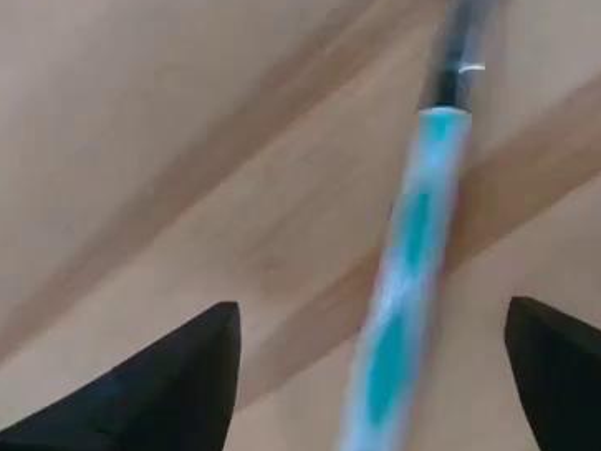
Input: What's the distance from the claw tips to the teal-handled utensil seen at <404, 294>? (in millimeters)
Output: about 8 mm
